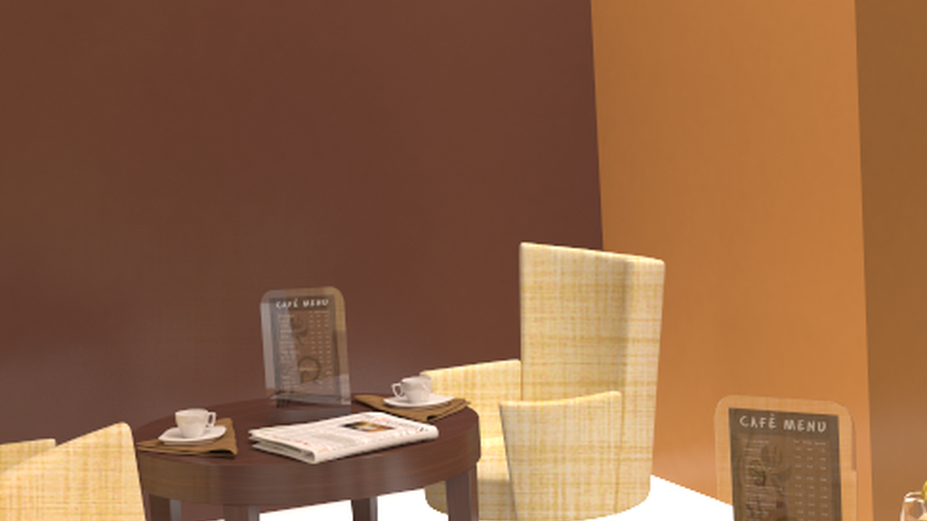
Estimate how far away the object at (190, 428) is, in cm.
406.3
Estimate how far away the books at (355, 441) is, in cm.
394.8
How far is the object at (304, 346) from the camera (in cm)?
422.5
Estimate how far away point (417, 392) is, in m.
4.277
